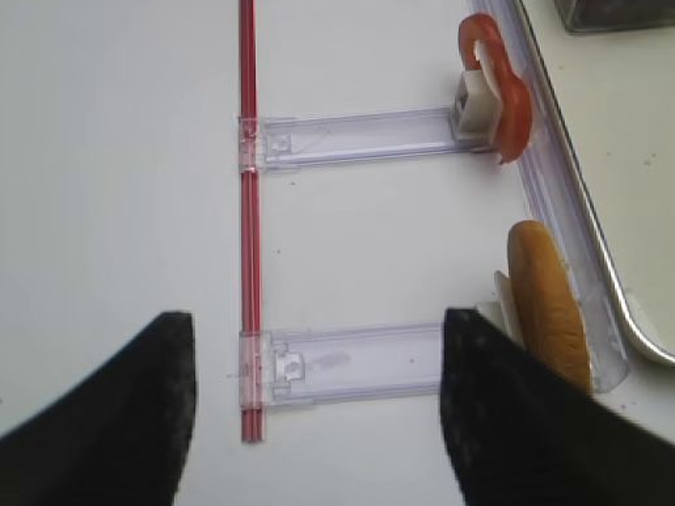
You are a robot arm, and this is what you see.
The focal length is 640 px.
[request] From the camera, how far is the white table at (x=51, y=118)? (Use "absent" if it's out of view.)
[reply] Approx. 0.409m.
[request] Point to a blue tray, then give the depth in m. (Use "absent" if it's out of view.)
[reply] absent
